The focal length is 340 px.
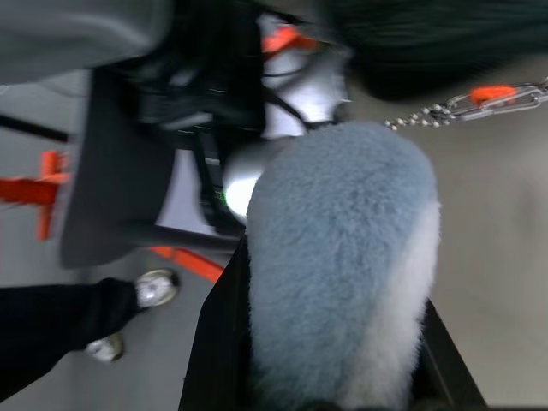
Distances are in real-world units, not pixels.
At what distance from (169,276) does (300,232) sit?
941 mm

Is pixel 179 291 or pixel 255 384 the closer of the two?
pixel 255 384

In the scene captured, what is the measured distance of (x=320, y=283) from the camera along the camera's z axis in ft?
0.19

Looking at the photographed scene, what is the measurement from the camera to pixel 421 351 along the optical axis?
0.06 metres

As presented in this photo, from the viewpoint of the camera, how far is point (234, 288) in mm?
68

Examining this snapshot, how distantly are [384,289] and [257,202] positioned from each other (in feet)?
0.09

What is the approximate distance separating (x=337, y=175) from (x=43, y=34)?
0.15 metres

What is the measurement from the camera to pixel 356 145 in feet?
0.21

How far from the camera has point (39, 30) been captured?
13.6 cm

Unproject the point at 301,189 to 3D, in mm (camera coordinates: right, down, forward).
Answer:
(6, -3, 62)

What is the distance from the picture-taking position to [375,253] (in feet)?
0.19

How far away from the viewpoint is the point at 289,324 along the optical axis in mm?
58

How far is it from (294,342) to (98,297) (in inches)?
37.86

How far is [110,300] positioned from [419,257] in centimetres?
98.4

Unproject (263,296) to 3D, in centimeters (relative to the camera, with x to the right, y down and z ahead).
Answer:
(-0.1, 1.7, 6.2)

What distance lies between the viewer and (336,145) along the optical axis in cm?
6.5

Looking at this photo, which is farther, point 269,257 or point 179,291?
point 179,291

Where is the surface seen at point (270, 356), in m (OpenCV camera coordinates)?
(0.000, 0.027, 0.059)

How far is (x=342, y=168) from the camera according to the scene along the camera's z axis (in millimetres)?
62
